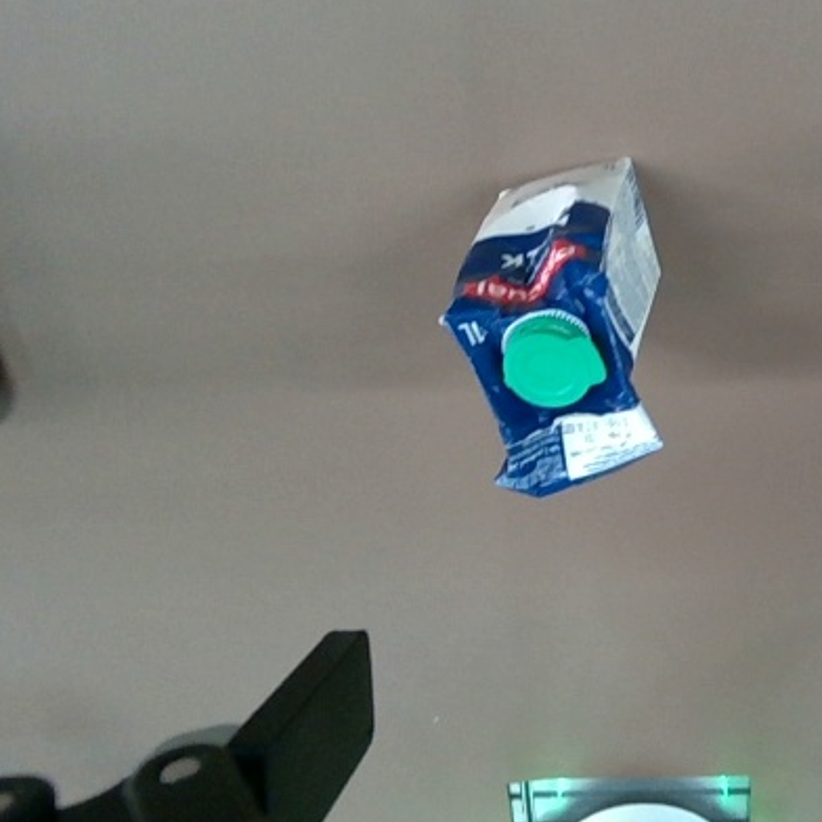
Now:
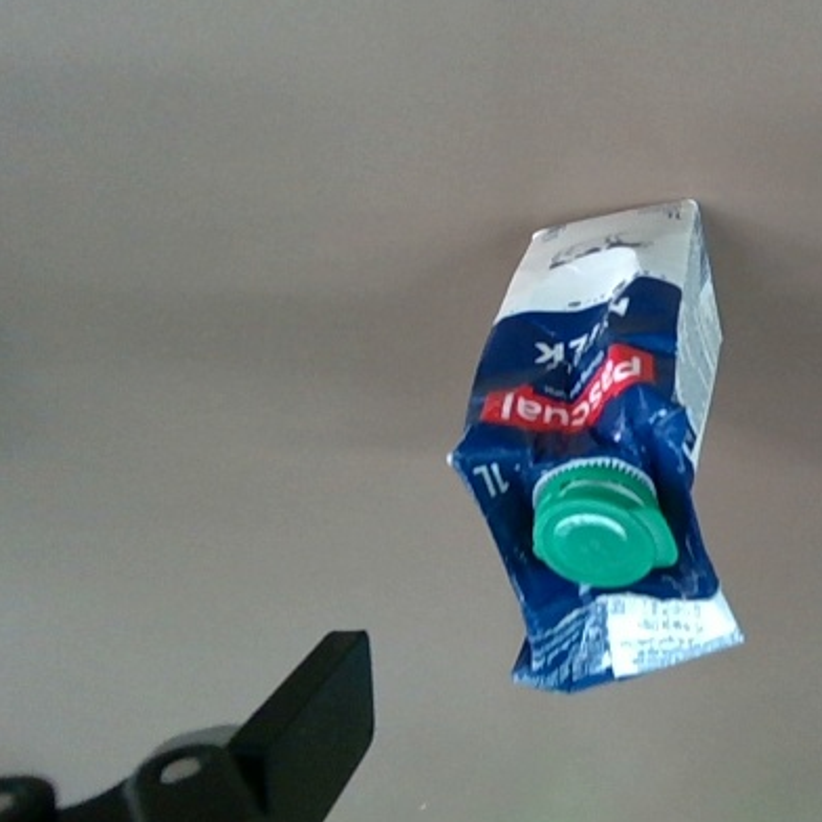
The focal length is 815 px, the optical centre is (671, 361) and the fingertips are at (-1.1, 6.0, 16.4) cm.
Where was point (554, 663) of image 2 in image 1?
[525, 469]
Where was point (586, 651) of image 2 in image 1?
[548, 464]
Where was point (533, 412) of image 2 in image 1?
[500, 292]
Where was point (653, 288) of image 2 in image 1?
[588, 209]
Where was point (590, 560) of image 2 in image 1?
[545, 386]
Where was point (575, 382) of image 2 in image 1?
[531, 275]
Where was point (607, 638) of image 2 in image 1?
[563, 453]
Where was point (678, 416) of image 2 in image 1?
[600, 277]
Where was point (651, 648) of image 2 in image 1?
[595, 454]
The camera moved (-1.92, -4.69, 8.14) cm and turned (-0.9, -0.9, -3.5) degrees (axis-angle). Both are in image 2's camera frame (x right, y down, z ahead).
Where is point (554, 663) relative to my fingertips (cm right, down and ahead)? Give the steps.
Same point in image 1: (525, 469)
Lens distortion: small
With the camera's turn undone = (525, 469) rotated by (0.9, 0.9, 3.5) degrees = (533, 447)
Shift in y = 447 - 663 = -216 px
Pixels from centre = 447 - 361 = 86 px
Depth = (focal length * move down - pixels from centre * move ahead) / shift = (815 * (-4.69) - 86 * 8.14) / (-216) = (-3822.35 - 700.04) / (-216) = -4522.39 / (-216) = 20.9 cm
Right of the camera = (x - centre x) * depth / focal length = (554 - 671) * 20.9 / 815 = -3.0 cm
Down from the camera = (y - centre y) * depth / focal length = (663 - 361) * 20.9 / 815 = 7.7 cm
From the fingertips = (right, down, depth) - fingertips = (-3.0, 7.7, 20.9) - (-1.1, 6.0, 16.4) = (-1.9, 1.7, 4.5) cm
Between the fingers? no
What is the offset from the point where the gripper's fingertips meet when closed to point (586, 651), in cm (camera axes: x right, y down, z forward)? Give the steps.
Same point in image 1: (548, 464)
Lens distortion: small
With the camera's turn undone = (548, 464) rotated by (0.9, 0.9, 3.5) degrees = (556, 444)
Shift in y = 444 - 651 = -207 px
Pixels from centre = 444 - 361 = 83 px
Depth = (focal length * move down - pixels from centre * move ahead) / shift = (815 * (-4.69) - 83 * 8.14) / (-207) = (-3822.35 - 675.62) / (-207) = -4497.97 / (-207) = 21.7 cm
Right of the camera = (x - centre x) * depth / focal length = (586 - 671) * 21.7 / 815 = -2.3 cm
Down from the camera = (y - centre y) * depth / focal length = (651 - 361) * 21.7 / 815 = 7.7 cm
From the fingertips = (right, down, depth) - fingertips = (-2.3, 7.7, 21.7) - (-1.1, 6.0, 16.4) = (-1.2, 1.7, 5.3) cm
Between the fingers? no
